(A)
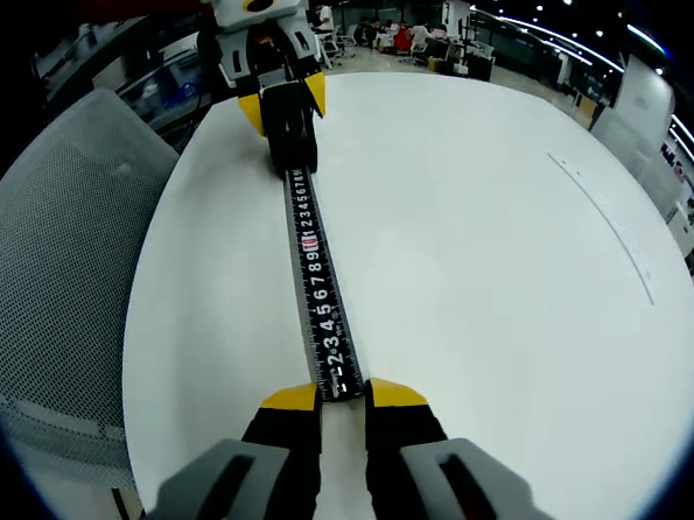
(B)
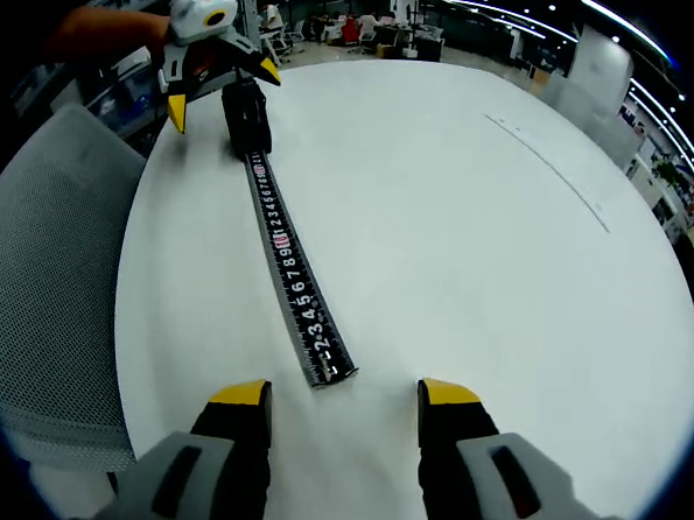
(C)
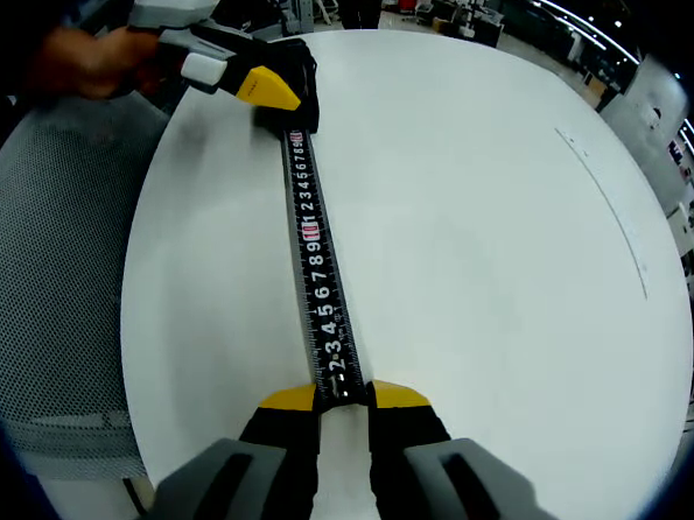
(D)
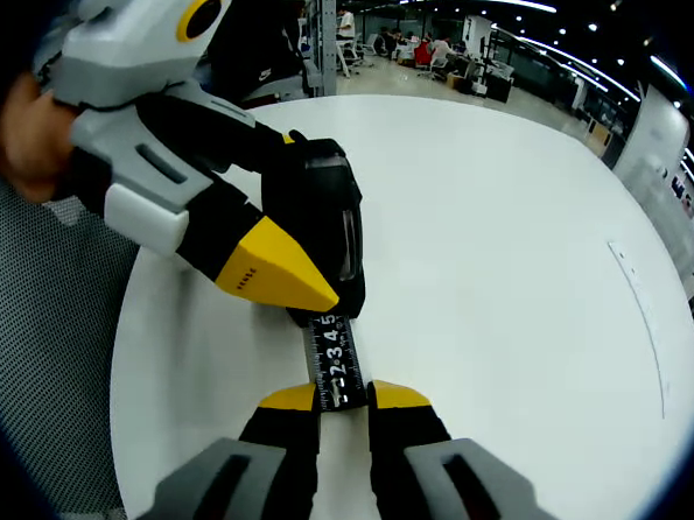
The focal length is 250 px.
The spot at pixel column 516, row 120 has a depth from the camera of 44.7 cm.
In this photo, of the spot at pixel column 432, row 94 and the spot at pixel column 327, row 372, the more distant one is the spot at pixel column 432, row 94.
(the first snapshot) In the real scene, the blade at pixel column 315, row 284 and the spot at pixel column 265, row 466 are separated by 11.3 cm, point to point.
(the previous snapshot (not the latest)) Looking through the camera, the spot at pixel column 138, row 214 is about 17.7 cm away.
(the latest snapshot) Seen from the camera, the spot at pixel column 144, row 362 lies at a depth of 12.0 cm.
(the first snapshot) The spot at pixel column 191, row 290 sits 16.4 cm from the camera.
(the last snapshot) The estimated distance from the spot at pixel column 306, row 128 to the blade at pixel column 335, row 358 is 31.7 cm.
